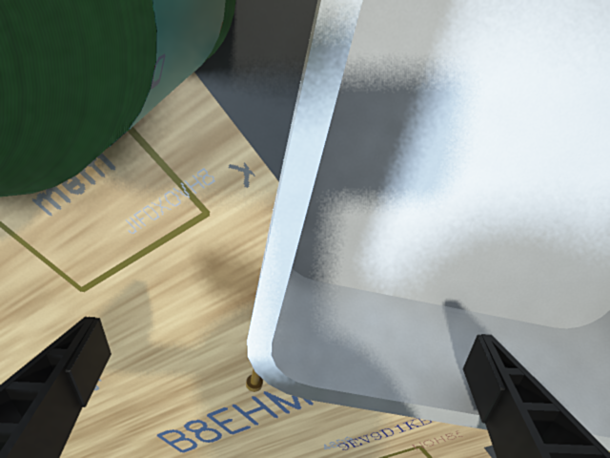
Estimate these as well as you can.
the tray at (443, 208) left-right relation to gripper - Right
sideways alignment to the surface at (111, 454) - Left 10.4 centimeters
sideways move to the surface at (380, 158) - Right 2.7 centimeters
